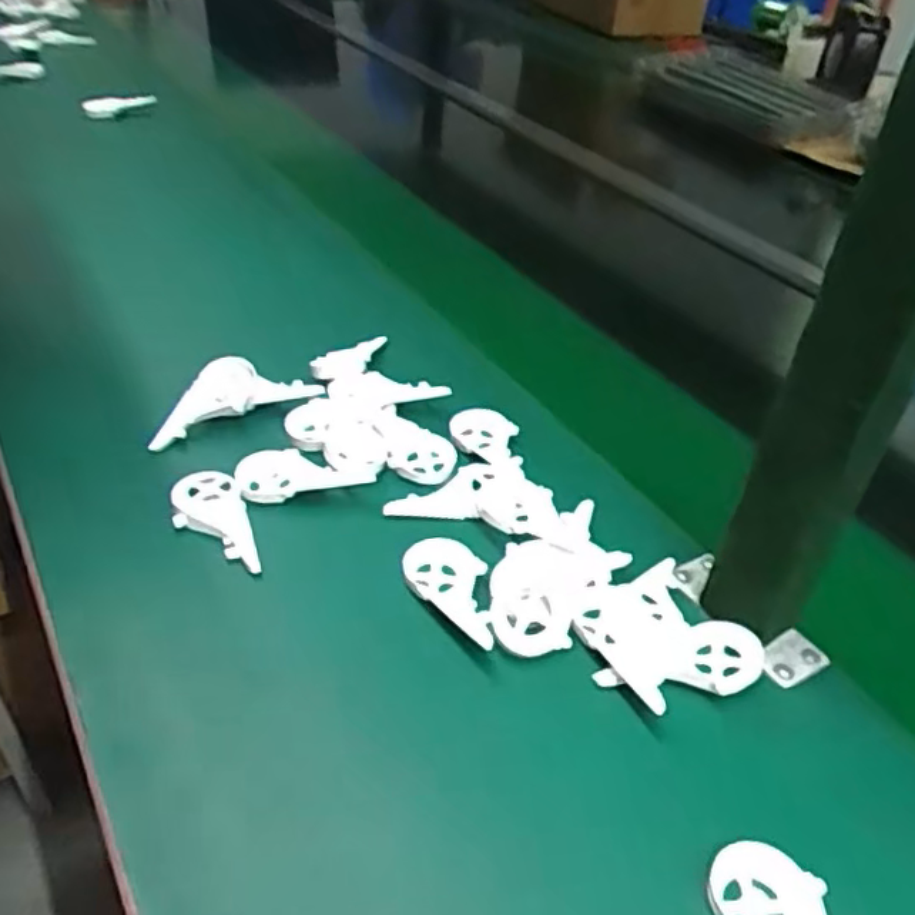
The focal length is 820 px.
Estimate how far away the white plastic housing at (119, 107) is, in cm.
111.2
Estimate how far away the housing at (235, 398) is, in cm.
62.3
